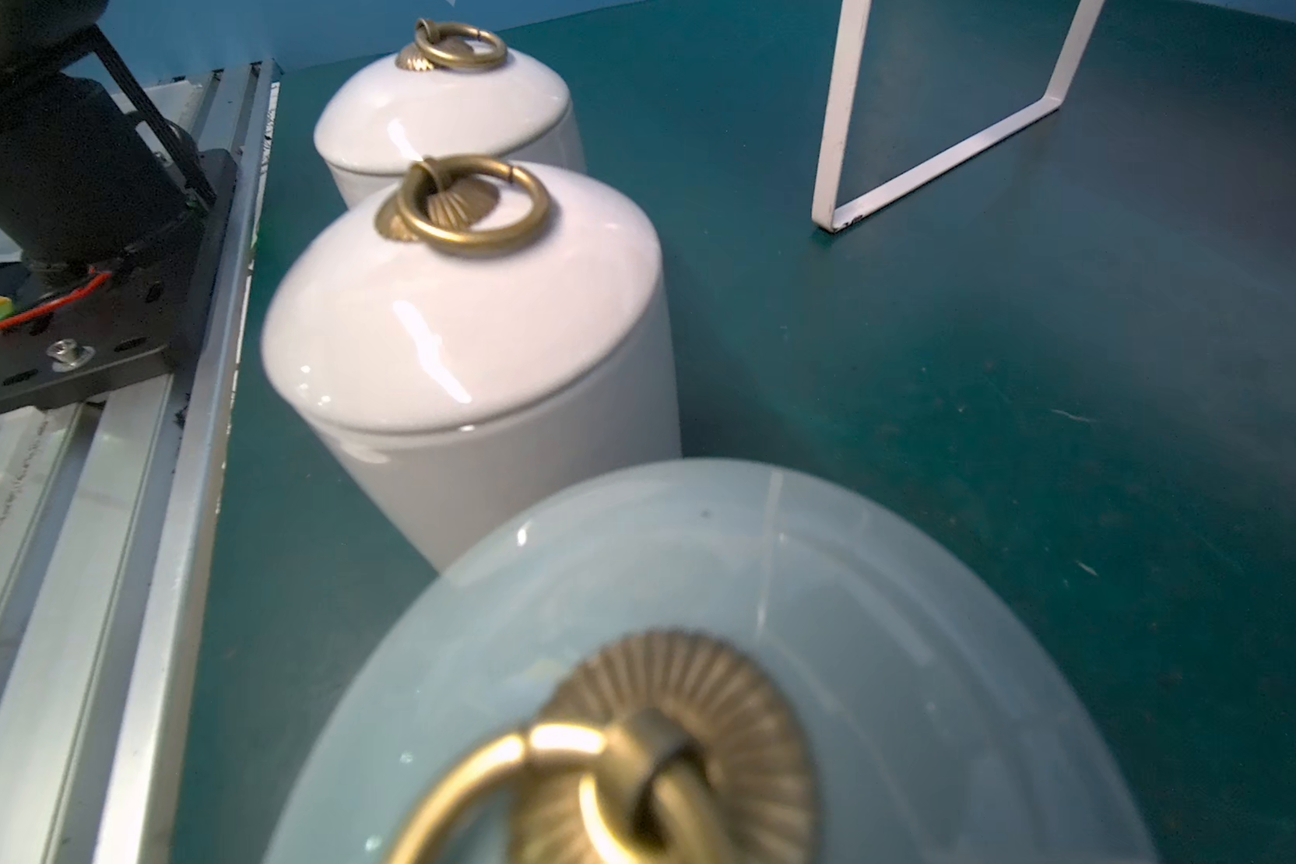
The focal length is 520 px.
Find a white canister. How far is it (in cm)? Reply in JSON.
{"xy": [458, 93], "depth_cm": 14.9}
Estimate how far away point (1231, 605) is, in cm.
13.7
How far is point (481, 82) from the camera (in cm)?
15.0
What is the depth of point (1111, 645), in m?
0.132
